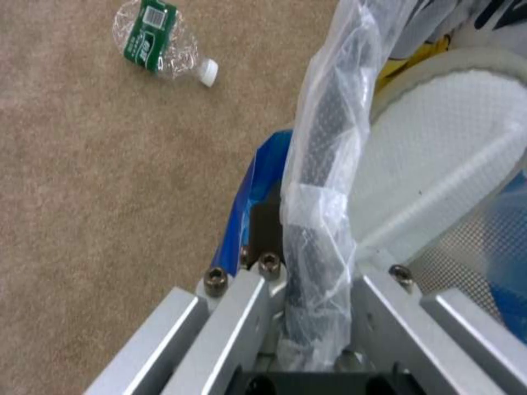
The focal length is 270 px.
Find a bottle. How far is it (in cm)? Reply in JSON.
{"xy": [152, 36], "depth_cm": 39.6}
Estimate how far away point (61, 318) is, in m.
0.320
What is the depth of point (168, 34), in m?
0.400
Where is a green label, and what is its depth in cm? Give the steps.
Pixel: (156, 17)
Edges: (132, 27), (168, 40)
Span in pixels = sqrt((168 - 132)^2 + (40 - 27)^2) = 38 px
Real span ≈ 5.5 cm
Depth = focal length * real span / span in pixels = 270 * 5.5 / 38 = 39.1 cm
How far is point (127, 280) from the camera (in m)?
0.347
